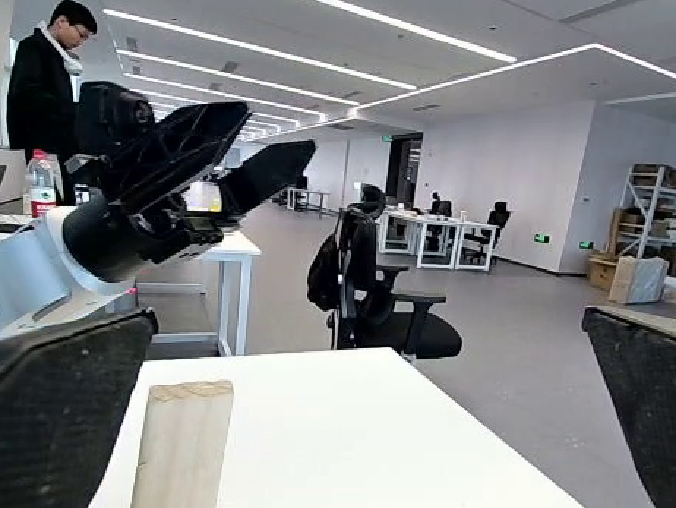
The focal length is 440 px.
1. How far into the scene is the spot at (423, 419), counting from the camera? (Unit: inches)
26.6 inches or so.
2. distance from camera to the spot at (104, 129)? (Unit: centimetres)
It's 25.0 centimetres away.
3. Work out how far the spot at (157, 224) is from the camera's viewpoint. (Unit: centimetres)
Its depth is about 27.6 centimetres.
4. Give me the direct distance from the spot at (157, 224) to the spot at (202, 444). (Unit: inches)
roughly 5.2 inches
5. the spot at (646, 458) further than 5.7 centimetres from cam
Yep.
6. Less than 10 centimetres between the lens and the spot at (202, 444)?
Nope.
